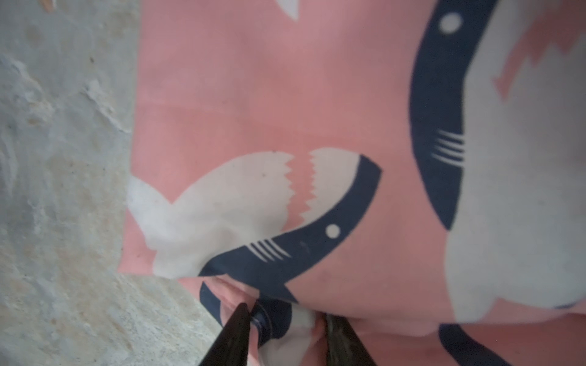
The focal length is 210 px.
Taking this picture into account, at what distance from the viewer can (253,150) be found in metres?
0.074

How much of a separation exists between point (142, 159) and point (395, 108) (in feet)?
0.326

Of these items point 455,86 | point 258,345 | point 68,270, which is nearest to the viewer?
point 455,86

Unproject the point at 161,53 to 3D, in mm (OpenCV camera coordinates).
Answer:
(-45, -49, 76)

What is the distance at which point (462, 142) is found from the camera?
0.065 meters

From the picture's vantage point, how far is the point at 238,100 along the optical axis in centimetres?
7.1

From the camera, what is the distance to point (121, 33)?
8.0cm

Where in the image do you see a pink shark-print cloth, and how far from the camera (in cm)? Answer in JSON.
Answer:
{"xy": [253, 95], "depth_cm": 6.9}

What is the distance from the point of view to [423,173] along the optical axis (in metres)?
0.069

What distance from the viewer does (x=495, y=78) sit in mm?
60

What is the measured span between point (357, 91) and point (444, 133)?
30mm

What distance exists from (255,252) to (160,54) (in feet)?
0.259

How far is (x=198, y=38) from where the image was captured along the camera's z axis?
6.9 centimetres

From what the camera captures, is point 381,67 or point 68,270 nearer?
point 381,67

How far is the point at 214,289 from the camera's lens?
0.095 metres

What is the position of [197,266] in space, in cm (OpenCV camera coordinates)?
(-3.7, 2.9, 9.1)

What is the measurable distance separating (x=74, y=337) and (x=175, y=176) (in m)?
0.143

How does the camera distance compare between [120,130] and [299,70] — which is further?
[120,130]
